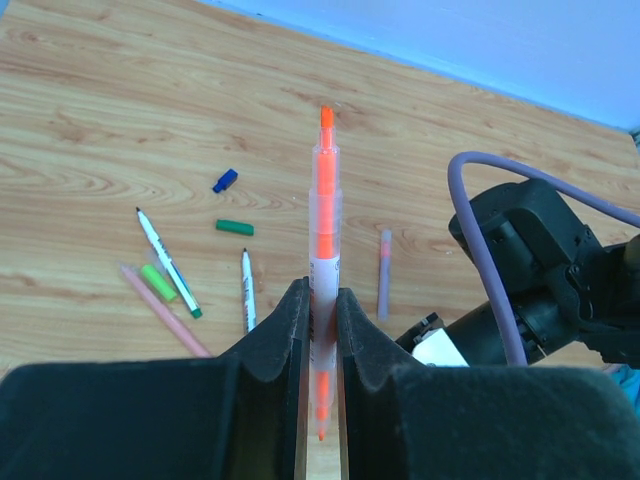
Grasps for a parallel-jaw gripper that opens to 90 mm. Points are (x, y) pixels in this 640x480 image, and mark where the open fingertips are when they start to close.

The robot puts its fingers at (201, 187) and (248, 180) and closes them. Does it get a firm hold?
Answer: Yes

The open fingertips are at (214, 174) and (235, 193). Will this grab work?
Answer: Yes

